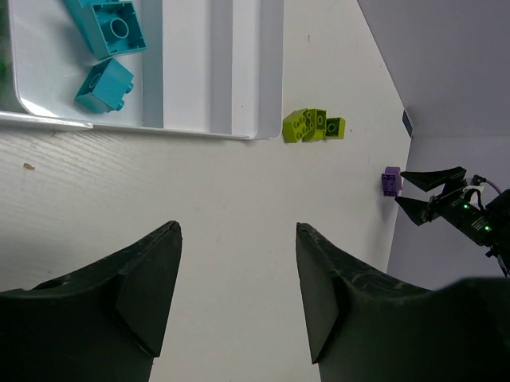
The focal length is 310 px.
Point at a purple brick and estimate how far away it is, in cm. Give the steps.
Location: (392, 181)
Edges: (392, 167), (392, 196)
Size in pixels = 196 - 167 = 29 px
Actual size ≈ 7.0 cm
Distance from the camera = focal length × actual size / size in pixels = 310 × 7.0 / 29 = 74.8 cm
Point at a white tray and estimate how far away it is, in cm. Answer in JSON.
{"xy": [208, 73], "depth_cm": 32.6}
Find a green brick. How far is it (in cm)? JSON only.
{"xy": [335, 127], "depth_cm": 50.3}
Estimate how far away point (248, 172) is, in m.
0.391
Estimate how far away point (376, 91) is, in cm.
68.2
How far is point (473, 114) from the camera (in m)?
0.791
